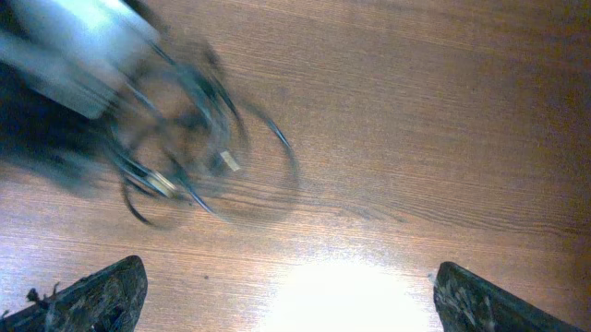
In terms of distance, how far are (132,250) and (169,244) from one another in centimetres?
4.5

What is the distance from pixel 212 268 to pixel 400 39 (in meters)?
0.424

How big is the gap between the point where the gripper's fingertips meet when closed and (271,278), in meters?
0.325

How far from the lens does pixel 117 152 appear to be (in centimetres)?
37.8

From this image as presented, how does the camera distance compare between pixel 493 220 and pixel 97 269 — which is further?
pixel 493 220

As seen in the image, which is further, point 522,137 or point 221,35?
point 522,137

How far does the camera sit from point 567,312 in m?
0.465

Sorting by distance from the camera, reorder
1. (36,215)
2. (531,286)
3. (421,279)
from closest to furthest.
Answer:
1. (36,215)
2. (421,279)
3. (531,286)

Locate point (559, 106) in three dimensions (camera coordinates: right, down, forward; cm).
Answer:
(43.7, -9.7, 48.7)

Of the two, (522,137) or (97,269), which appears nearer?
(97,269)

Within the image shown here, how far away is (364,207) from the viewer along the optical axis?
1.387ft

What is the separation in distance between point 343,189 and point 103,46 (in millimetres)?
319

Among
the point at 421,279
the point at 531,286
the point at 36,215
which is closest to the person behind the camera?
the point at 36,215

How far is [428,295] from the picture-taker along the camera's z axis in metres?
0.430

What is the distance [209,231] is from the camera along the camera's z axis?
1.274 ft

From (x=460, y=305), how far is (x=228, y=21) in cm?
42.8

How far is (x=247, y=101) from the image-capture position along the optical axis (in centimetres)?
40.8

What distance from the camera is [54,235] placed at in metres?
0.360

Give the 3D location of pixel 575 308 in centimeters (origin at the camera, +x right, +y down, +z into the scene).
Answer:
(44.3, 22.5, 46.7)

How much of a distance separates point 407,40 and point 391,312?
0.400m

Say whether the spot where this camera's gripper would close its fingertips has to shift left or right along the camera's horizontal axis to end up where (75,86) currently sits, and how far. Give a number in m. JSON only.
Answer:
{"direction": "left", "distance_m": 0.138}

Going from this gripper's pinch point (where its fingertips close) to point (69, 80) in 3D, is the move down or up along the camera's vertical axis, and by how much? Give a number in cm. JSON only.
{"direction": "up", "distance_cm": 8.8}

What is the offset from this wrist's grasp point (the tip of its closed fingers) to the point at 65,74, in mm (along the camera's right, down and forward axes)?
(-142, -92, 91)

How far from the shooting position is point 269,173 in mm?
405

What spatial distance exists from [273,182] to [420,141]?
0.226 metres

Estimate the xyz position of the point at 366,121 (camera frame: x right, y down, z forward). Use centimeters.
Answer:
(10.6, -6.4, 43.2)

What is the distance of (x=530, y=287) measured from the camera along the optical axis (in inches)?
17.99
